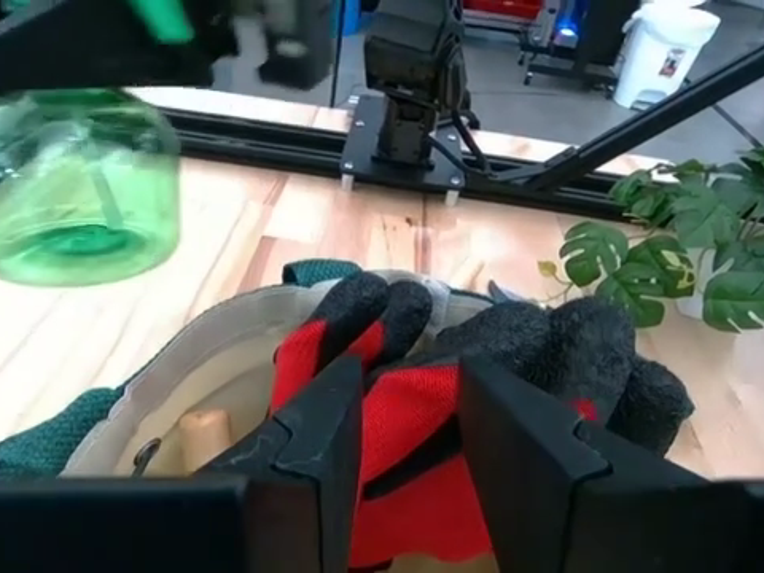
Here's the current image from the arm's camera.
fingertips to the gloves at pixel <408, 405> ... 1.1 cm
